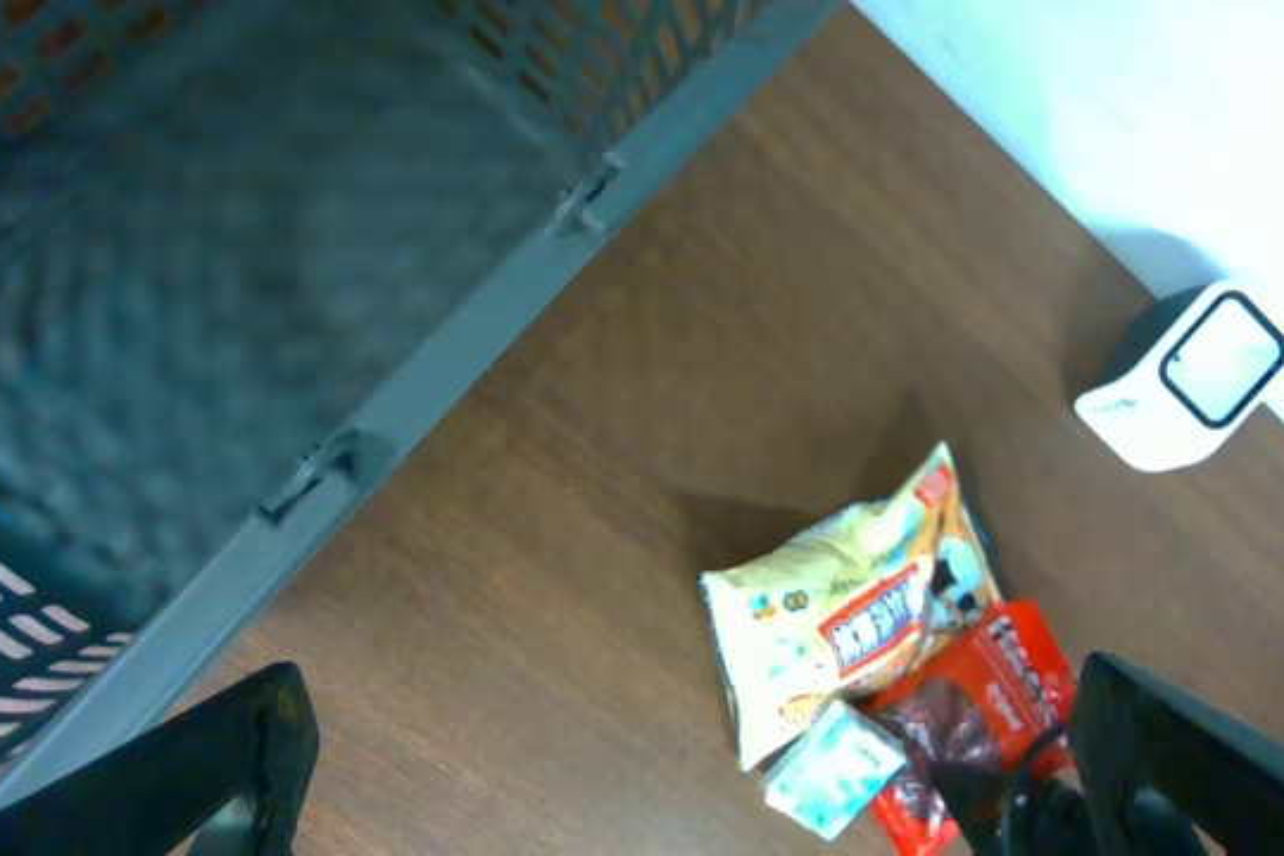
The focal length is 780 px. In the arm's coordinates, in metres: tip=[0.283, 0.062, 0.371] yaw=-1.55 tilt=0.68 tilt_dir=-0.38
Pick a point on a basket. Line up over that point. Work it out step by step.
Basket: pixel (281, 193)
Where the gripper would land: (504, 582)
Offset right in the image ≈ -0.133 m
Offset up in the image ≈ 0.213 m
Image right, in the arm's axes = (cos(yaw), sin(yaw)) = (cos(-1.55), sin(-1.55)) = (0.021, -1.000)
Image up, in the arm's axes = (-sin(yaw), cos(yaw)) = (1.000, 0.021)
Move = offset right × image right + offset up × image up = -0.133 × (0.021, -1.000) + 0.213 × (1.000, 0.021) = (0.210, 0.137) m
Goal = tip + move = (0.283, 0.062) + (0.210, 0.137) = (0.493, 0.199) m
Length of the move = √(0.210² + 0.137²) = 0.251 m
Already lined up (within 0.02 m)? 0.251 ≥ 0.02, so no
